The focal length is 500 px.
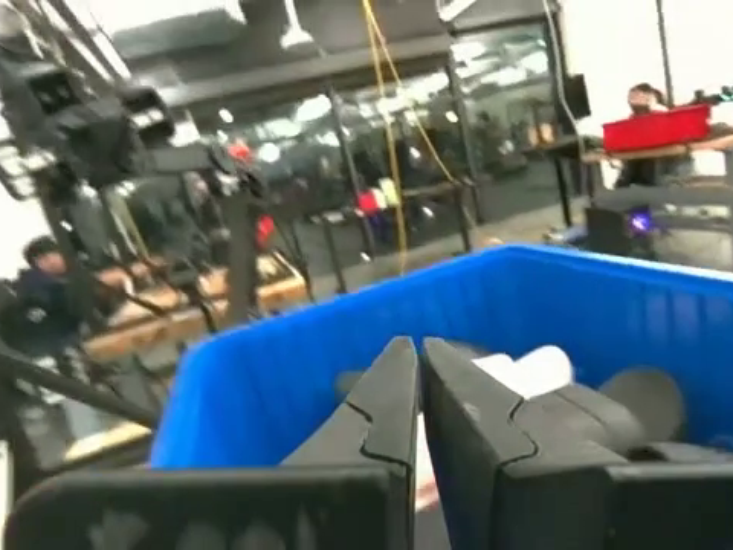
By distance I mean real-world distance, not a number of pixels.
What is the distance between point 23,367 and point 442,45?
5500mm

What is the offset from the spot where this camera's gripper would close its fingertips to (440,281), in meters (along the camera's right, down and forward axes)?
(0.084, -0.010, 0.545)

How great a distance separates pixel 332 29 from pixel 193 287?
169.56 inches

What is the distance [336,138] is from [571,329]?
16.587 feet

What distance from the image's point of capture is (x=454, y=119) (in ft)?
18.20

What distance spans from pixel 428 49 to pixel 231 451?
5.56 metres

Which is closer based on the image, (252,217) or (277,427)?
(277,427)

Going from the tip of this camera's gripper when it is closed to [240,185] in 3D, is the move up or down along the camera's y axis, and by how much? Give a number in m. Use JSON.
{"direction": "up", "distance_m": 0.165}

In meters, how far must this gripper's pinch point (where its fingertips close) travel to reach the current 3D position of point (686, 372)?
0.41

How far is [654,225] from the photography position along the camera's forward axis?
3.84 metres

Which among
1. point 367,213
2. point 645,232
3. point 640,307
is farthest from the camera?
point 367,213

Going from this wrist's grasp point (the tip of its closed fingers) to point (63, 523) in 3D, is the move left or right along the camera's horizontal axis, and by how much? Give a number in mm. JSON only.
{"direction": "left", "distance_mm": 35}

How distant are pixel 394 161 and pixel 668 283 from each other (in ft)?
17.03

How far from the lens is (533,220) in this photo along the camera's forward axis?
586.1cm

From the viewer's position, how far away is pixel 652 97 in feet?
12.55

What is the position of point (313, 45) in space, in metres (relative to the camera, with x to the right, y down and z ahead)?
(-0.543, -2.375, 5.170)

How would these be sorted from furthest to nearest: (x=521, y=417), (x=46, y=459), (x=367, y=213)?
(x=367, y=213)
(x=46, y=459)
(x=521, y=417)

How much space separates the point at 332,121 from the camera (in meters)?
5.33

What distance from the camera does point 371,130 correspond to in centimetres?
541.3

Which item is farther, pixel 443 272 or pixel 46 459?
pixel 46 459

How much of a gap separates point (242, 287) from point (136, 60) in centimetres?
506.7

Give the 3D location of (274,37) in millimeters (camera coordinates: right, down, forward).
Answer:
(-939, -2418, 5098)

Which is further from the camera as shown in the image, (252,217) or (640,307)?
(252,217)

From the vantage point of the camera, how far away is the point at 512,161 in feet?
18.64

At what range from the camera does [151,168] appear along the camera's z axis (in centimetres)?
66.0

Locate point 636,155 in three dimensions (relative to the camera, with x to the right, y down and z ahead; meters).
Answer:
(2.006, -0.892, 3.646)

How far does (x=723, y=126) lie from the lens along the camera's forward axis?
322.3 centimetres
